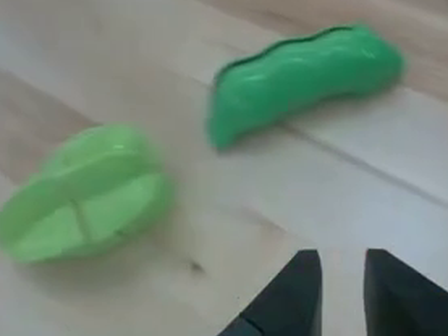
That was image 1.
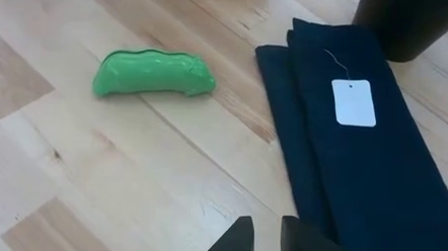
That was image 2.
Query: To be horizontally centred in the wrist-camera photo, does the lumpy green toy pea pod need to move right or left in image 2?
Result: Right
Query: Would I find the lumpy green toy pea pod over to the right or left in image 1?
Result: Right
